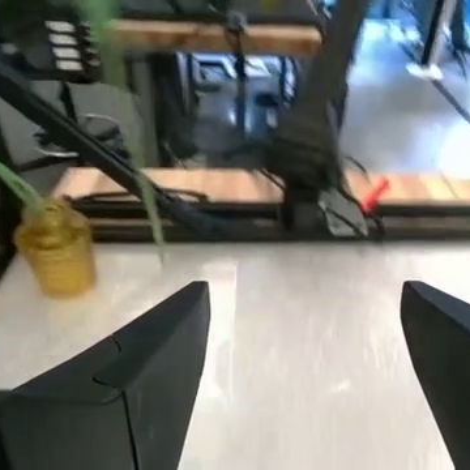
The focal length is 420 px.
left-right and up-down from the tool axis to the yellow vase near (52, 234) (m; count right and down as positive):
[-0.238, 0.097]
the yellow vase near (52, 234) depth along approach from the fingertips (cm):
30.5
